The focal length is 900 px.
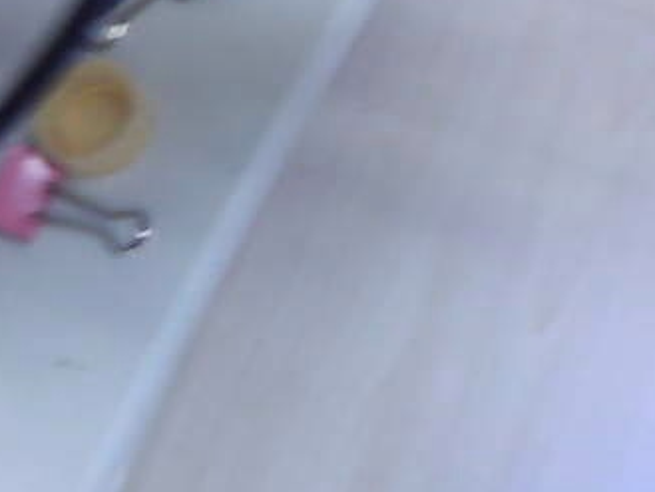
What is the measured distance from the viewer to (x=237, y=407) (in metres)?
0.305

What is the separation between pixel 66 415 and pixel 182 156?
8.3 centimetres

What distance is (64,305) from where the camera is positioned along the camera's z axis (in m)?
0.264

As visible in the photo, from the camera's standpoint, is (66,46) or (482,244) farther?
(482,244)

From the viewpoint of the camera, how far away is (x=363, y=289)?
310mm

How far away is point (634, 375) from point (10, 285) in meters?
0.195

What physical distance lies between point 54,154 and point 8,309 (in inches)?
1.90

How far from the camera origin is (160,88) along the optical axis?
0.281 meters

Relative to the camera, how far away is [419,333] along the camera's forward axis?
302 mm

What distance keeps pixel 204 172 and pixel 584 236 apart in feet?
0.423

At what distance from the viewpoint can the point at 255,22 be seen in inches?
11.12

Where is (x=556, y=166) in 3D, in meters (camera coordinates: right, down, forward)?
(0.079, -0.027, 0.313)

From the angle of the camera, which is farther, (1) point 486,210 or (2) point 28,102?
(1) point 486,210

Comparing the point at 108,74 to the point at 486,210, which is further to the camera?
the point at 486,210

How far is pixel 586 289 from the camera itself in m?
0.298

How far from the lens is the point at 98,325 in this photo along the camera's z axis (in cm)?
26.0

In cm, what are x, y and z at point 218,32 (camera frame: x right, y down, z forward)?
(-3.4, -6.7, 28.4)

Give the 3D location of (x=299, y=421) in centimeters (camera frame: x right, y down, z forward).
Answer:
(-0.9, 5.8, 30.0)

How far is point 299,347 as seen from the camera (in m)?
0.307

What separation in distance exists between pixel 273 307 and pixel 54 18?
11.9 centimetres

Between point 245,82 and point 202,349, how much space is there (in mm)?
95
